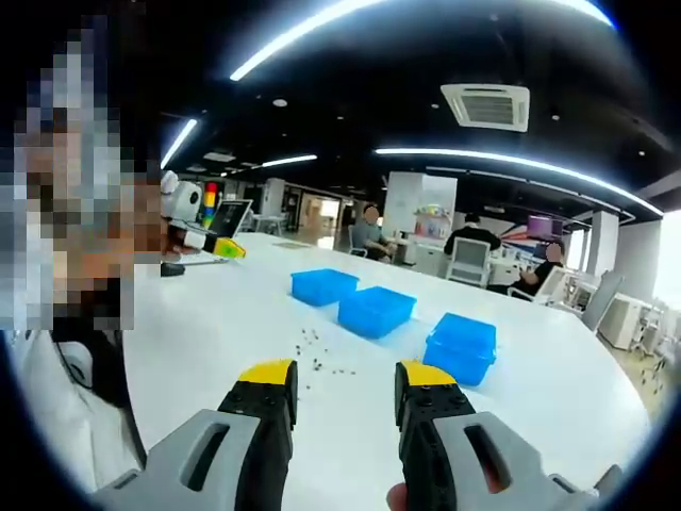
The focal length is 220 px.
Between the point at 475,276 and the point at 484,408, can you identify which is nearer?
the point at 484,408

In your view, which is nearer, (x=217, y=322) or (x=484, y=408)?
(x=484, y=408)

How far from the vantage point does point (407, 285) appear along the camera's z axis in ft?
2.827

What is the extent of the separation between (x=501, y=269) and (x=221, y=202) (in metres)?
2.998

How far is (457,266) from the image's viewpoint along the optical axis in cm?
242.3

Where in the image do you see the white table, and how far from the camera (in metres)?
(213, 319), 0.374 metres

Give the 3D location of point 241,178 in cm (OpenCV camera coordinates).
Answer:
(-247.3, -187.5, 470.2)

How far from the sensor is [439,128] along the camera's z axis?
8.624 feet

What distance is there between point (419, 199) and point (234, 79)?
3.678 m

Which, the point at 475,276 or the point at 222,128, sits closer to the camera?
the point at 475,276

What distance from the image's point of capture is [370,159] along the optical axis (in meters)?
4.504

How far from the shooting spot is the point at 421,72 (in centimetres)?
158.8

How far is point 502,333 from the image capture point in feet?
1.549

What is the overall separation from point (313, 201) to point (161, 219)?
14.782 feet

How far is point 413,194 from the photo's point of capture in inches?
168.84

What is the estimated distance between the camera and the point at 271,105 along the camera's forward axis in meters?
2.701

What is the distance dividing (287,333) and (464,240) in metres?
2.433

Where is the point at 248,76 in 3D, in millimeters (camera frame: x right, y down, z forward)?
(-1195, -2235, 1908)
